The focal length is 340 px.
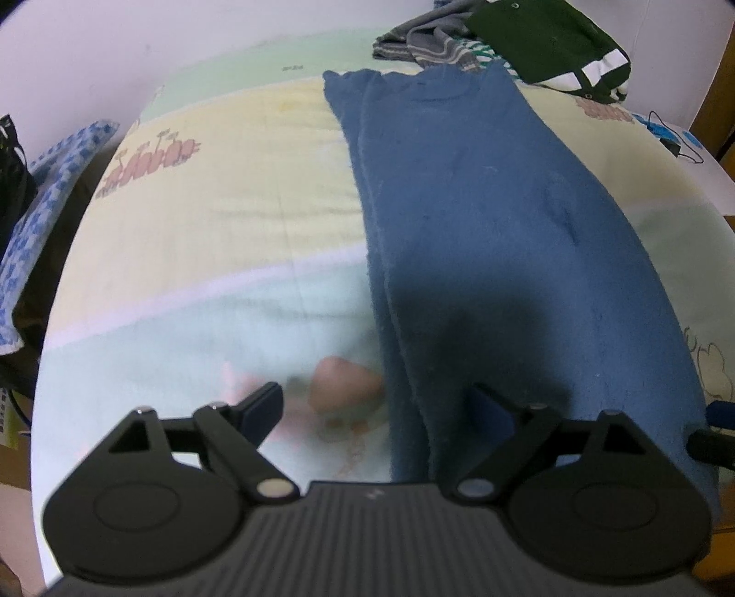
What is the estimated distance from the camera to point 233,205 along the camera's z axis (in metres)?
0.246

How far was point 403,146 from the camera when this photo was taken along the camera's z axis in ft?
0.794

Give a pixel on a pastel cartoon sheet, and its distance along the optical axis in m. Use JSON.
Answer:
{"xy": [206, 206], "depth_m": 0.246}

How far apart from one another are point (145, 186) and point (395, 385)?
1.010ft

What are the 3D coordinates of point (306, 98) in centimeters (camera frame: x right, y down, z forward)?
(-8.3, -24.1, 34.0)

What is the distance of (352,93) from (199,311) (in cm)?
27.4

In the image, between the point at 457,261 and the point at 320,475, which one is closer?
the point at 320,475

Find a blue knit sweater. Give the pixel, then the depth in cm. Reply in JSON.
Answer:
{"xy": [483, 206], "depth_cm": 19.5}

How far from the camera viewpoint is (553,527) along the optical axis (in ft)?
0.145

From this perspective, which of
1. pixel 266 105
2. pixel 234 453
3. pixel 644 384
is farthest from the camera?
pixel 266 105

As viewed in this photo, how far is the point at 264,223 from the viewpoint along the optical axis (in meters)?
0.234

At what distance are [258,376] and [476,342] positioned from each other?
11.4cm

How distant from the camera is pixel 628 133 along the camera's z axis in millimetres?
341

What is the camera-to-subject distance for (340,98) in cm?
31.7

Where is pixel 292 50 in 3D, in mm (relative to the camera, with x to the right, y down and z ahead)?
(-145, -435, 448)

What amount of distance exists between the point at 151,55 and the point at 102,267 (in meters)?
0.530

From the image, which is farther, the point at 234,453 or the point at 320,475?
the point at 320,475

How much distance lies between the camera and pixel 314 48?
0.449 metres

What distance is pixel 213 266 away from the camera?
0.215 m
